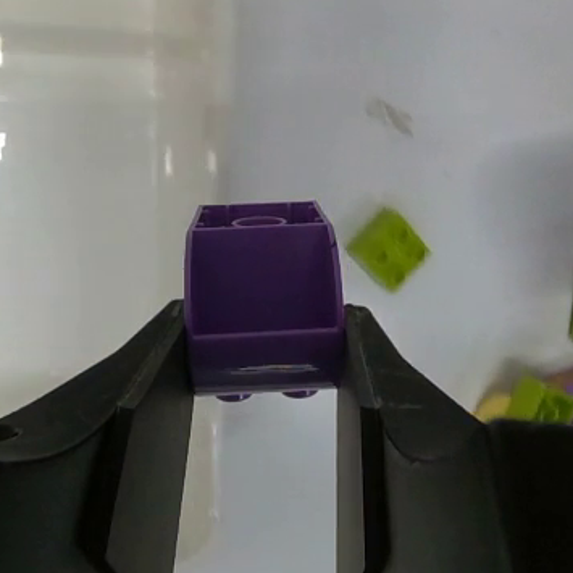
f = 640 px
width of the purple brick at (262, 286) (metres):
0.034
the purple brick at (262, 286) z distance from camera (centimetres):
13.9
